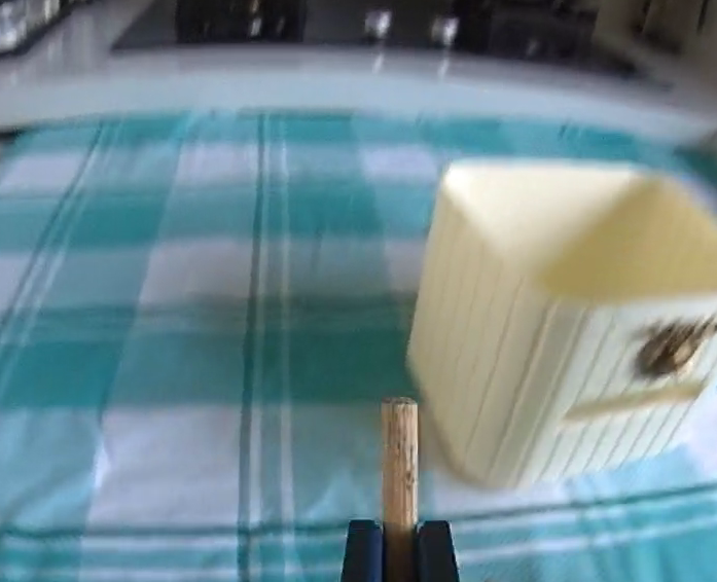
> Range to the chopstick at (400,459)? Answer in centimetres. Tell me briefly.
The chopstick at (400,459) lies at roughly 12.4cm from the camera.
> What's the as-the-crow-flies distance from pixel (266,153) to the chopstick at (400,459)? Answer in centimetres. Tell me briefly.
From pixel (266,153) to the chopstick at (400,459) it is 51.0cm.
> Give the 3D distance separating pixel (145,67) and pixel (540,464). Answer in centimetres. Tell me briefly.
As the crow flies, pixel (145,67) to pixel (540,464) is 58.3cm.
